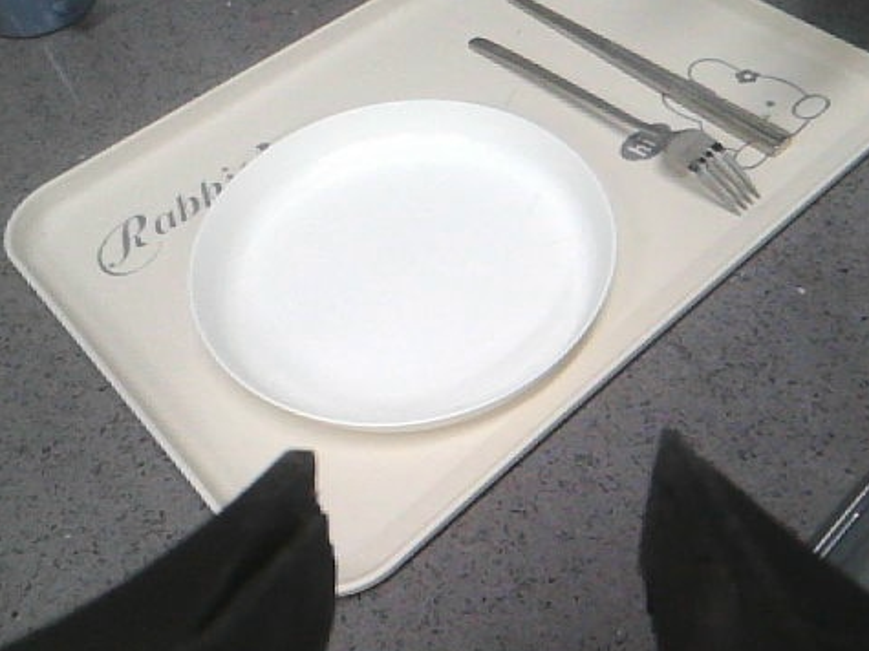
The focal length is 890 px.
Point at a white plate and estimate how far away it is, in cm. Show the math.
Position in the image: (407, 262)
Endpoints: (193, 264), (613, 264)
Size in the image = 613 − 193 = 420 px
Actual size ≈ 18.2 cm
Depth = focal length × actual size / size in the image = 890 × 18.2 / 420 = 38.6 cm
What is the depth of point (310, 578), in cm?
10.1
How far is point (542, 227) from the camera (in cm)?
40.8
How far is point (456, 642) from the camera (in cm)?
30.2
